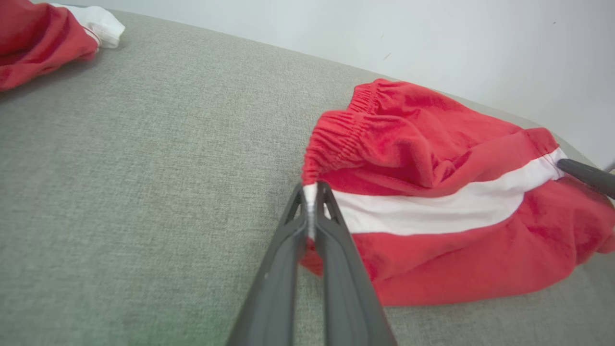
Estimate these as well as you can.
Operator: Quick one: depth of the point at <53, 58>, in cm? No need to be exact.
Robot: I'd estimate 15 cm.
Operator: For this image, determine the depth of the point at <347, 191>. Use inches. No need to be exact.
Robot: Close to 6 in.
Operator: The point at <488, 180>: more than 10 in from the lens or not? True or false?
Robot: false
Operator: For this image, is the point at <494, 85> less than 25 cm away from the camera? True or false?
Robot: false
